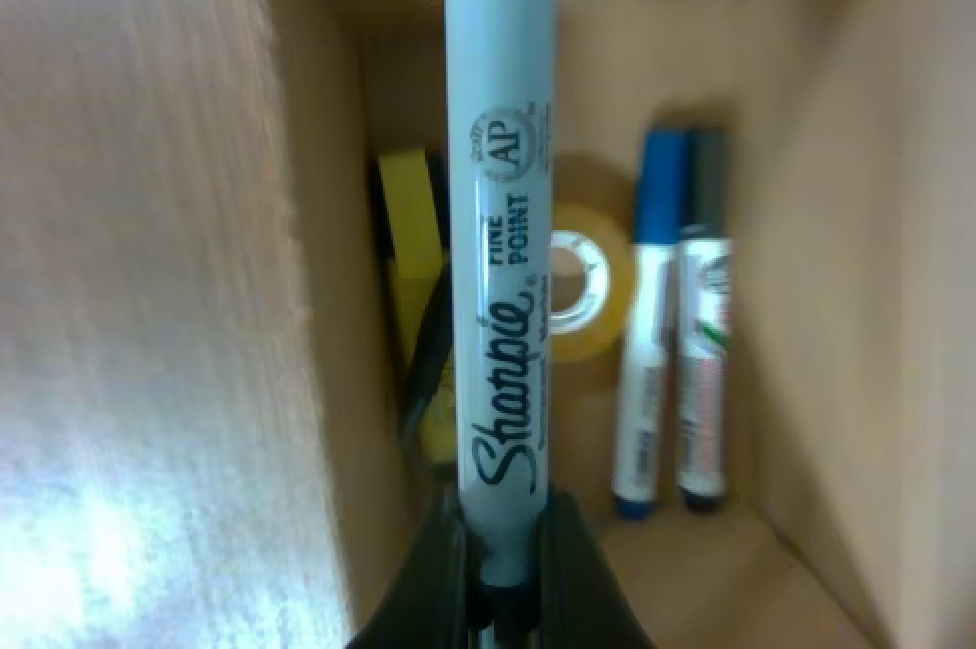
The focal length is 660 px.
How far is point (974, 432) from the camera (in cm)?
16.0
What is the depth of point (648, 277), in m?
0.23
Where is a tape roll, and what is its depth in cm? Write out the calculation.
Position in the image: (587, 325)
Edges: (592, 210), (592, 355)
Size in the image = 355 - 210 = 145 px
True size: about 5.0 cm
Depth = focal length * true size / size in the image = 660 * 5.0 / 145 = 22.8 cm
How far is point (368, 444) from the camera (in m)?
0.18
